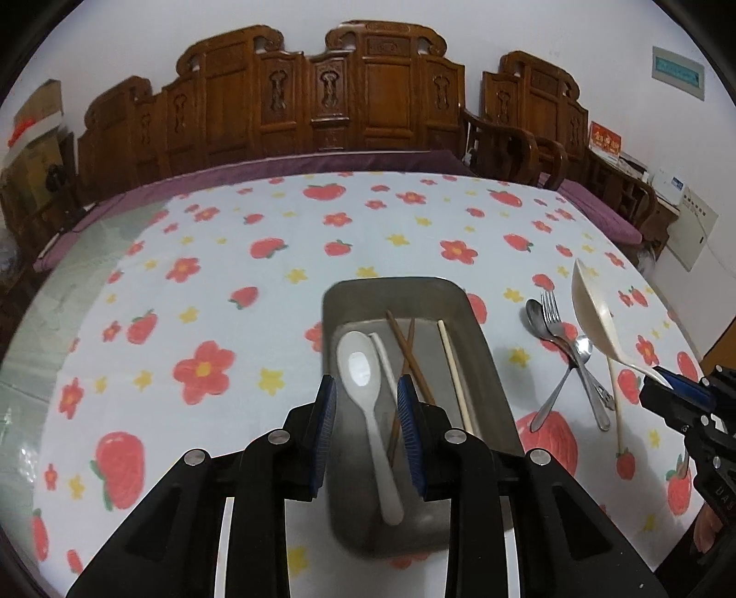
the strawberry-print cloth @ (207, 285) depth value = 313 mm.
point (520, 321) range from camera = 287 mm.
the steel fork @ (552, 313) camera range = 278 mm.
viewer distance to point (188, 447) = 182 mm.
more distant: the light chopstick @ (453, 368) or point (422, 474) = The light chopstick @ (453, 368).
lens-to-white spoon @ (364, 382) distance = 221 mm.
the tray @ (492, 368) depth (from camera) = 186 mm.
